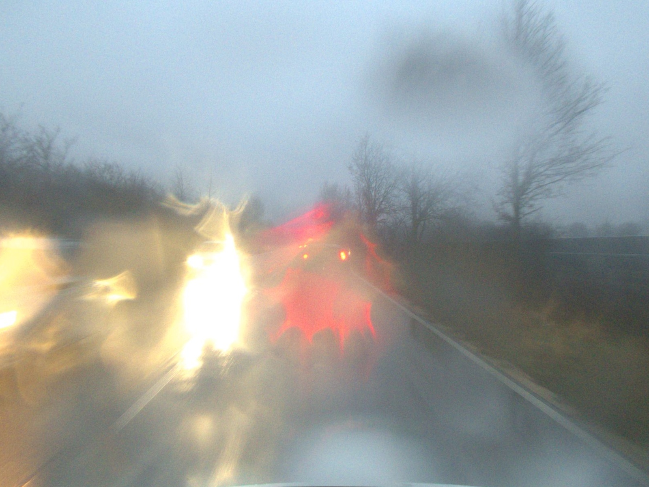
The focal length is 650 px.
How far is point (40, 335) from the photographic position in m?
7.42

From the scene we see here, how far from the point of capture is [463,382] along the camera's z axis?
273 inches

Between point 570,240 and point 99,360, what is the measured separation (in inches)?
573

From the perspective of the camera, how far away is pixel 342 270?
1916 cm

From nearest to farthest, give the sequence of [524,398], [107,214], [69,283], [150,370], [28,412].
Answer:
[28,412] → [524,398] → [150,370] → [69,283] → [107,214]

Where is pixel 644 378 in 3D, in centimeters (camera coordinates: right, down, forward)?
(382, 153, 781)

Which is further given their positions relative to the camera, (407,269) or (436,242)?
(407,269)

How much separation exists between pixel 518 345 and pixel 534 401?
3378 mm

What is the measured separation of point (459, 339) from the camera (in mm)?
10738

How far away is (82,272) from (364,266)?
11.4 meters

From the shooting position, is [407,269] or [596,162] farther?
[407,269]

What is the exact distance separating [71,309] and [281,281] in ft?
37.9

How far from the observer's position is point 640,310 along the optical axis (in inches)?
469

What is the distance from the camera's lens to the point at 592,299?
13144 millimetres

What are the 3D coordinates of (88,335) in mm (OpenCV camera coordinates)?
(-3029, 1128, 8414)

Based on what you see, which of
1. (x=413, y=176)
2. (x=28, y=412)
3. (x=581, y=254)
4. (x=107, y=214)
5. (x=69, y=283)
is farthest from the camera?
(x=413, y=176)

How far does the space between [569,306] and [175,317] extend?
9022 millimetres

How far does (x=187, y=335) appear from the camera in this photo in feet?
35.6

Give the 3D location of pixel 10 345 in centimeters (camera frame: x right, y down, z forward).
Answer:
(-347, 108, 727)

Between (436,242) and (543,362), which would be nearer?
(543,362)

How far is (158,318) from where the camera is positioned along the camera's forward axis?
1267 cm

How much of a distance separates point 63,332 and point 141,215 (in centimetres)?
3410

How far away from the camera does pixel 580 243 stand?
18.0m
